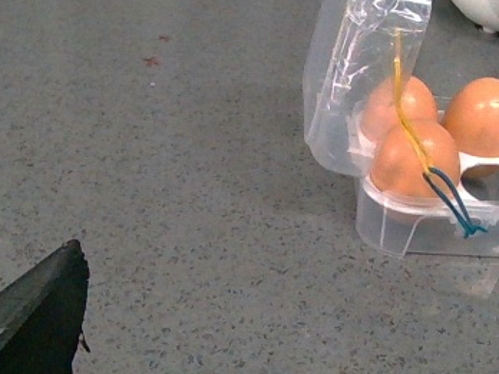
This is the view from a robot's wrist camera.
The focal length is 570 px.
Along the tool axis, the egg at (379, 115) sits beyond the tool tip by 140 millimeters.
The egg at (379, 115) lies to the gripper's right.
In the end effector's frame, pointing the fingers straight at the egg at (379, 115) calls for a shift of 38 millimeters to the right and 43 millimeters down.
